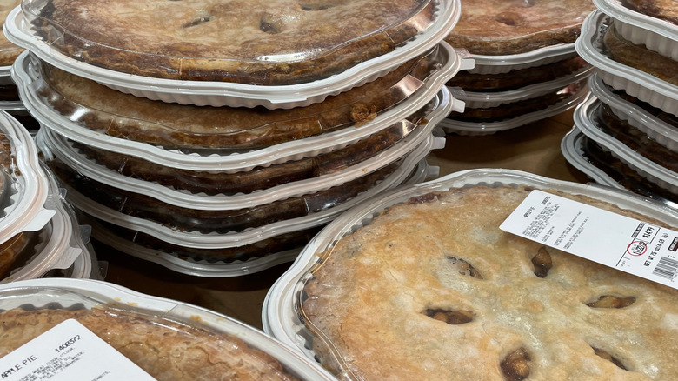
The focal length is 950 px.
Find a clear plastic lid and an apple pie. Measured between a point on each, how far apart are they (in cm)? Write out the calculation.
Clear plastic lid: at (257, 157), depth ≈ 66.0 cm
Apple pie: at (225, 120), depth ≈ 67.5 cm
Offset in the image plane ≈ 3.6 cm
Depth offset = 67.5 - 66.0 = 1.5 cm
Straight-line distance = √(offset in the image plane² + depth offset²) = √(3.6² + 1.5²) = 3.9 cm
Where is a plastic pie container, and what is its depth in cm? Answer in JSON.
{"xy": [225, 155], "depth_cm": 66.2}
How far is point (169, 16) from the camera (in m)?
0.748
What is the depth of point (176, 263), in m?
0.754
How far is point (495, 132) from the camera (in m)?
0.947
